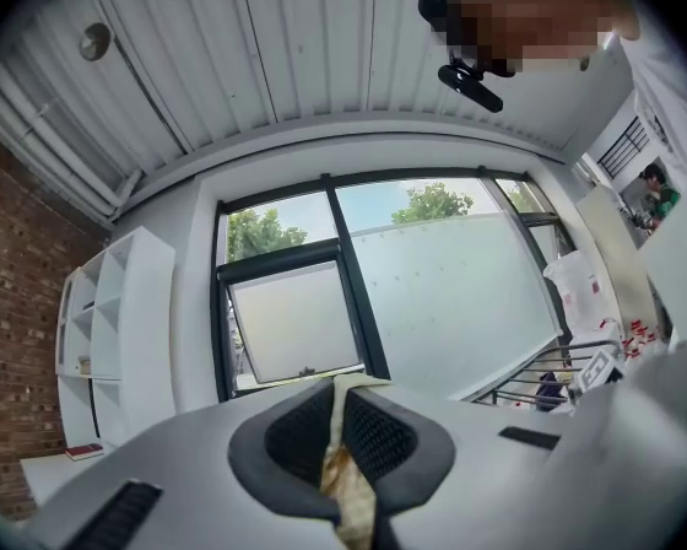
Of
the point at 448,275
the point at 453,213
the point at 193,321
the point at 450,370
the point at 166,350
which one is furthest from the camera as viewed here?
the point at 453,213

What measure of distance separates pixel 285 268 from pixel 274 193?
2.318ft

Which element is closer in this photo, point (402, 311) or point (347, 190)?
point (402, 311)

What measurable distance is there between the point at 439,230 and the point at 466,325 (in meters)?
0.735

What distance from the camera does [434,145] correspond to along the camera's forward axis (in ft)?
4.398

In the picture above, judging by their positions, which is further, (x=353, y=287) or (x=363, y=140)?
(x=363, y=140)

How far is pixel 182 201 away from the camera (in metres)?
0.996

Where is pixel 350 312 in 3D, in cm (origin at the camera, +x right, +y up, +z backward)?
(4.0, -21.6, -105.0)

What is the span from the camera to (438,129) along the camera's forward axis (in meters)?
1.290

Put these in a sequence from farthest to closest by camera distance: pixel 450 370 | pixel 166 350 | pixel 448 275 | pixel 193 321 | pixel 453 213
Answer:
pixel 453 213, pixel 448 275, pixel 450 370, pixel 193 321, pixel 166 350

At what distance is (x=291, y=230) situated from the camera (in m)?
1.320

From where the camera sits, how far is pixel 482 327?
3.502ft

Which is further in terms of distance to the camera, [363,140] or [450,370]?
[363,140]

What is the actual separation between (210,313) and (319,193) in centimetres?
119.0

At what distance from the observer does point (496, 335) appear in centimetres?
104.4

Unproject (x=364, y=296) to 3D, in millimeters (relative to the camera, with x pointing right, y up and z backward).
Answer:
(122, -120, -1033)

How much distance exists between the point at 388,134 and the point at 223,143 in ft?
4.100

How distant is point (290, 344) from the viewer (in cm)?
108.8

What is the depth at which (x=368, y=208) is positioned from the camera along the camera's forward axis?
1414 mm

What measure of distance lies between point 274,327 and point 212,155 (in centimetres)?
129.9

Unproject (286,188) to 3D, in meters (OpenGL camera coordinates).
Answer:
(-0.463, 0.722, -1.424)

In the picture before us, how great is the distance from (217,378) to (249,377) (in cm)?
25.6

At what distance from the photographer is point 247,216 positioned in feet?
4.502
